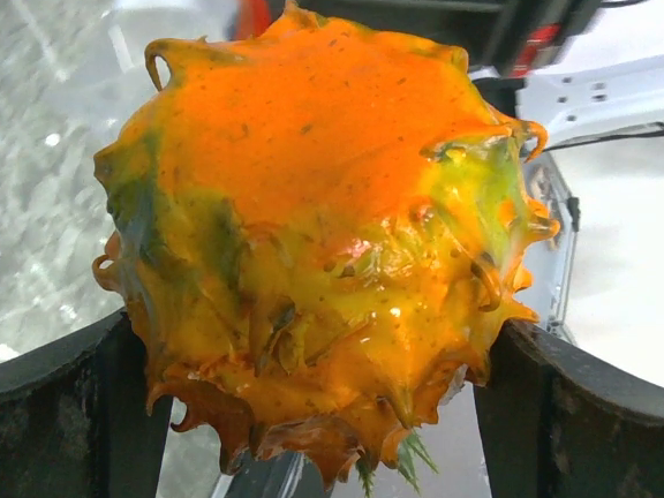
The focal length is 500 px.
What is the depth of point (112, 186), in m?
0.088
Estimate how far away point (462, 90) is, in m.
0.090
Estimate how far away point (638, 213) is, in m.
1.085
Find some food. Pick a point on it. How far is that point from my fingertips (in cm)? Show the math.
Where the fingertips would meet: pixel (330, 293), depth ≈ 14.9 cm
Food: pixel (329, 220), depth ≈ 7.4 cm
Ahead = object depth - fingertip depth = 7.4 - 14.9 = -7.5 cm
Right of the fingertips ≈ 0.3 cm
Down from the fingertips ≈ -2.0 cm
Distance = sqrt(ahead^2 + right^2 + down^2) = sqrt((-7.5)^2 + 0.3^2 + (-2.0)^2) = 7.8 cm
